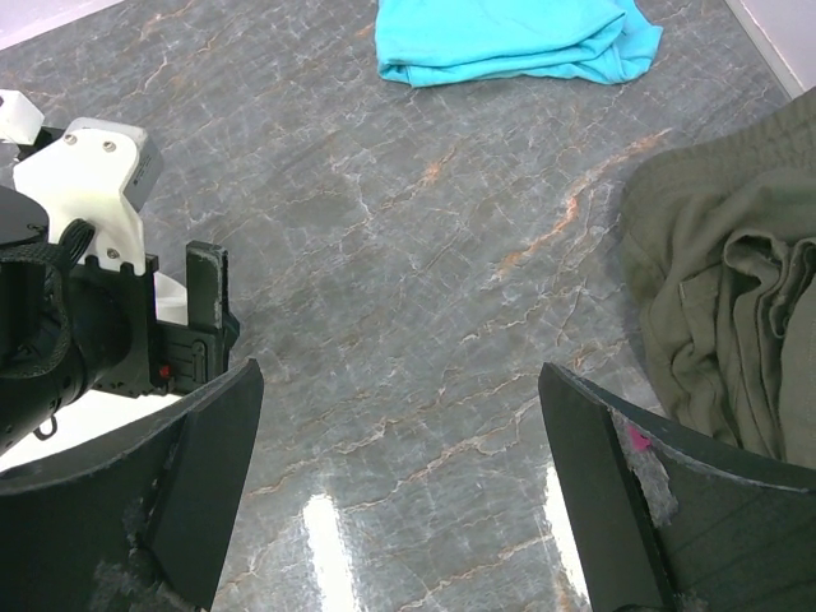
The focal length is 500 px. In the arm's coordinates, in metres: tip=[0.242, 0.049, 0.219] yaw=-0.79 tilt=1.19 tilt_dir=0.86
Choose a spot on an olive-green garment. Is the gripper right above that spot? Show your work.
Olive-green garment: pixel (721, 211)
Spot straight below the gripper: (462, 429)
Gap right in the image ≈ 0.161 m
Gap up in the image ≈ 0.114 m
Image right, in the arm's axes = (cos(yaw), sin(yaw)) = (cos(-0.79), sin(-0.79)) = (0.704, -0.710)
Image up, in the arm's axes = (-sin(yaw), cos(yaw)) = (0.710, 0.704)
Move = gap right × image right + gap up × image up = 0.161 × (0.704, -0.710) + 0.114 × (0.710, 0.704) = (0.194, -0.034) m
Target = tip + move = (0.242, 0.049) + (0.194, -0.034) = (0.436, 0.015) m
Length of the move = √(0.194² + (-0.034)²) = 0.197 m
Lined up (within 0.02 m)? 0.197 ≥ 0.02, so no
